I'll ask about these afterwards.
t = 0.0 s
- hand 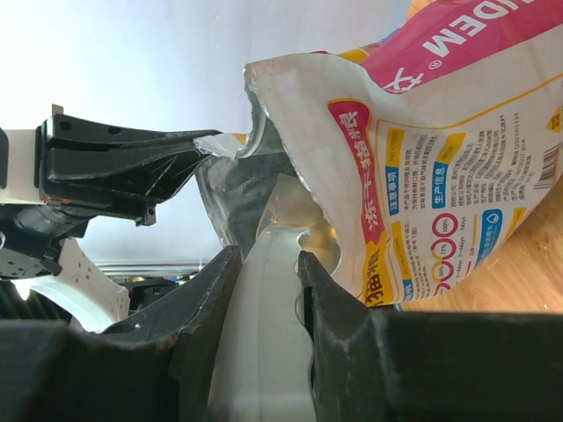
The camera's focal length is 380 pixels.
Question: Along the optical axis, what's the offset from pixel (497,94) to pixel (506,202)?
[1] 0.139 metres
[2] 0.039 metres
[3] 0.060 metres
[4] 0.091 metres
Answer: 2

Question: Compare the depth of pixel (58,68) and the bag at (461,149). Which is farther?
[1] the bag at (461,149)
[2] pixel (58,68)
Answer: 2

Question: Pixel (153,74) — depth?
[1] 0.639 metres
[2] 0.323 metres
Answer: 1

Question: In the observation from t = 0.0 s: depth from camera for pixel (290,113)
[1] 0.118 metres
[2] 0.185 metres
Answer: 2

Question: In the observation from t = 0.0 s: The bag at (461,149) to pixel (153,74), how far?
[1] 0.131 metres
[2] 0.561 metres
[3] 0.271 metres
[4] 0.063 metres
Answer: 2

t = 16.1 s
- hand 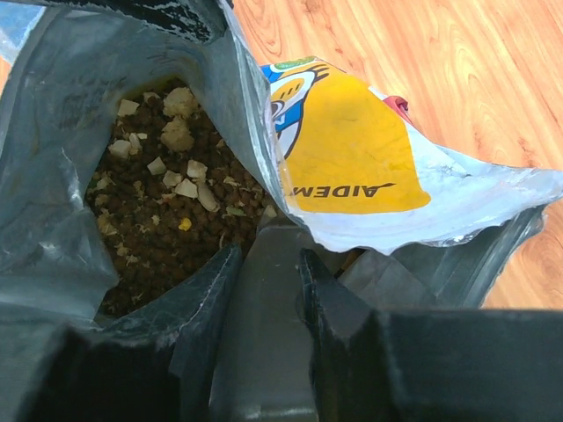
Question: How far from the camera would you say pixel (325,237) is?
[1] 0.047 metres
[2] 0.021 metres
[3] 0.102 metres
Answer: 3

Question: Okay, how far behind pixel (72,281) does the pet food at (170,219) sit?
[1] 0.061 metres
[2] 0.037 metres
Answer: 1

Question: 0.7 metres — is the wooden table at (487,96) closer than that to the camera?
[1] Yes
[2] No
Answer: 1

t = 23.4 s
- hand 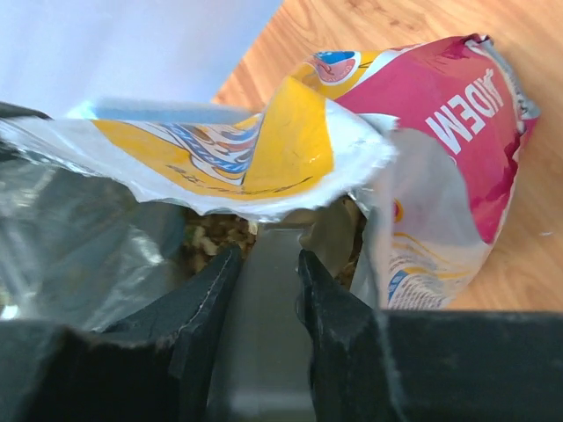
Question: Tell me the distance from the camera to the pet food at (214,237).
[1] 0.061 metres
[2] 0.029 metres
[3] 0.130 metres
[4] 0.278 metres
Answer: 4

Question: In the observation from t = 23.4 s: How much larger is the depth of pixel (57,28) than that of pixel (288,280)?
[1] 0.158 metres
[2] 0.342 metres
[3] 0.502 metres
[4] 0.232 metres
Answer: 2

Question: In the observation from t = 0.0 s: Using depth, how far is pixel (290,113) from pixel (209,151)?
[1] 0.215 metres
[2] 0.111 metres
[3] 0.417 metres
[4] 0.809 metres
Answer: 2

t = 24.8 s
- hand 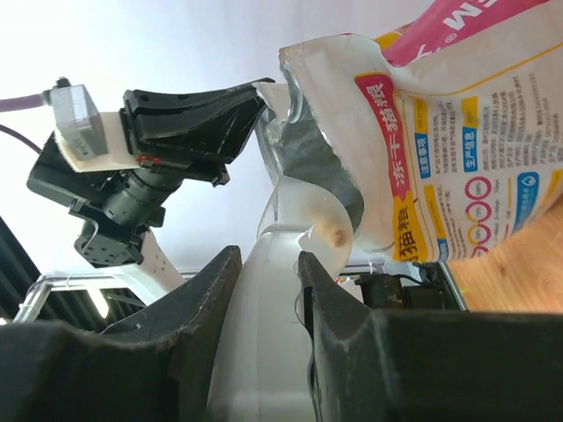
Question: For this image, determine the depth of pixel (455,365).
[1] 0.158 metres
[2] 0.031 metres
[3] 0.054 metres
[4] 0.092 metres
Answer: 2

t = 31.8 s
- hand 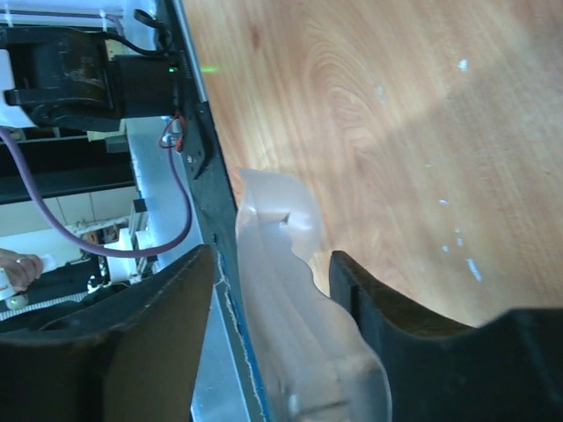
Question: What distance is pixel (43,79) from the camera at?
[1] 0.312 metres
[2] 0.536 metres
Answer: 1

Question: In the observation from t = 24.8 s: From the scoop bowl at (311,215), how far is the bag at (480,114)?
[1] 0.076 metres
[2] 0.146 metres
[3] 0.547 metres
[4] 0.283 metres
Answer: 2

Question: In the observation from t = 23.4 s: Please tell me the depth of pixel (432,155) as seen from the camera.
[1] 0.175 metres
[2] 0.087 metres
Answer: 1

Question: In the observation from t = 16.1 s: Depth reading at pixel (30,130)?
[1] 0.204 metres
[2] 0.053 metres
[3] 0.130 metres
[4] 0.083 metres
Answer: 3

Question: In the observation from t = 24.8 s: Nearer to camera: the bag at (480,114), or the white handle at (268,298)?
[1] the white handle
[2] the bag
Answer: 1

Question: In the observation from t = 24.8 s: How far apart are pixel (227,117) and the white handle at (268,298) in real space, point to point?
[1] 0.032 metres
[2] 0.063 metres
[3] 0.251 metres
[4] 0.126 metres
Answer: 3

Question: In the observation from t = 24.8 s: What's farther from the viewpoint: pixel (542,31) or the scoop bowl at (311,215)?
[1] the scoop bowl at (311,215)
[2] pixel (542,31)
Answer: 2

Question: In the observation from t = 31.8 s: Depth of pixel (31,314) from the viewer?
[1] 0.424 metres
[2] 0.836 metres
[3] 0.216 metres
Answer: 2

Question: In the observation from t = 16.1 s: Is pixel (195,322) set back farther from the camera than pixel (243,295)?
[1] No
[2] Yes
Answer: 1

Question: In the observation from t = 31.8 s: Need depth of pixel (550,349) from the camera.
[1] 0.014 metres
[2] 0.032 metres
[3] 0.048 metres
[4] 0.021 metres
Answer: 2

